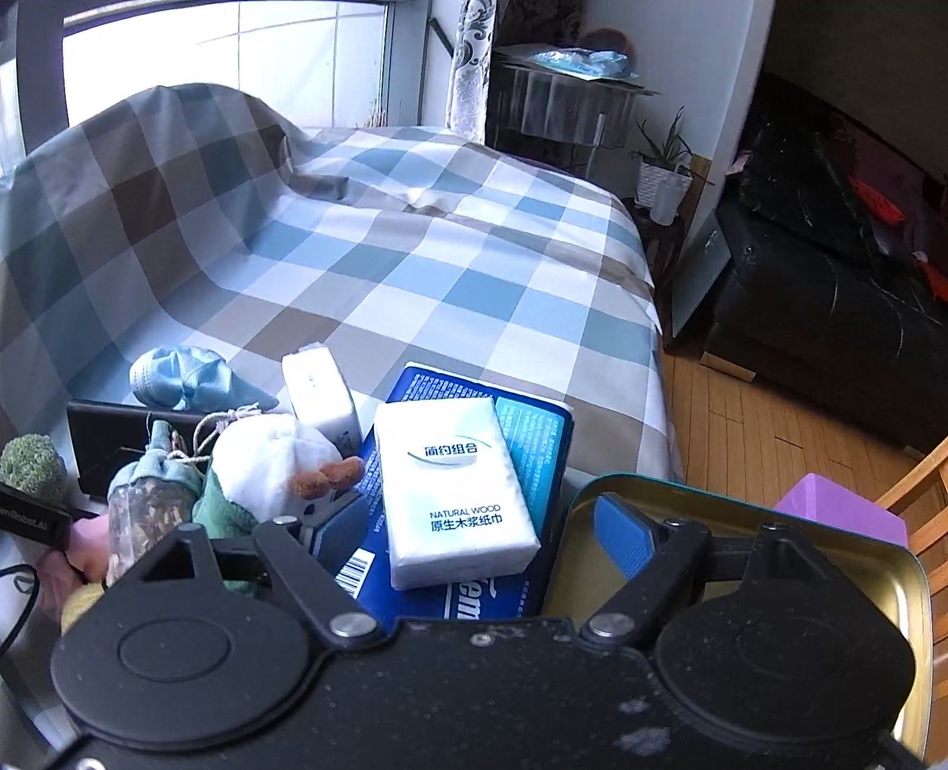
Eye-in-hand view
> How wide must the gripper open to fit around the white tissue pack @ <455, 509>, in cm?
5 cm
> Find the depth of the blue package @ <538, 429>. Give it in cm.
22 cm
